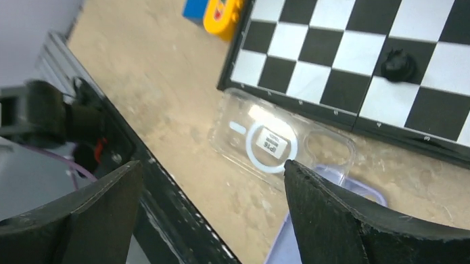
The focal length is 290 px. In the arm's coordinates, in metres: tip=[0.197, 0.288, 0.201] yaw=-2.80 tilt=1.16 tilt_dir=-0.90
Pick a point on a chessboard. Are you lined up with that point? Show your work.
Chessboard: at (322, 32)
Where the gripper would land, going straight down: (319, 192)
Gap right in the image ~ 0.026 m
Gap up in the image ~ 0.149 m
Image right, in the arm's axes = (cos(yaw), sin(yaw)) = (cos(-2.80), sin(-2.80)) = (-0.942, -0.335)
Image up, in the arm's axes = (-sin(yaw), cos(yaw)) = (0.335, -0.942)
Move = gap right * image right + gap up * image up = 0.026 * (-0.942, -0.335) + 0.149 * (0.335, -0.942) = (0.025, -0.149) m
Target = tip + move = (0.197, 0.288) + (0.025, -0.149) = (0.222, 0.139) m
Distance to move = sqrt(0.025**2 + (-0.149)**2) = 0.151 m
Lined up (within 0.02 m)? 0.151 >= 0.02, so no
